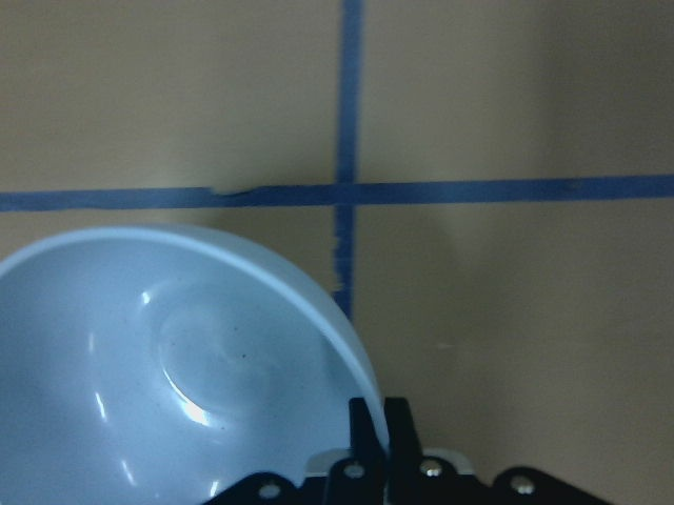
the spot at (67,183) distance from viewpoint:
23.8 centimeters
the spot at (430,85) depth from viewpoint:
21.0 centimeters
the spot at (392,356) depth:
23.5 centimeters
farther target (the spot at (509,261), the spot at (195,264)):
The spot at (509,261)
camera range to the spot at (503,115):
20.9 centimeters
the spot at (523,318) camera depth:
22.4 centimeters
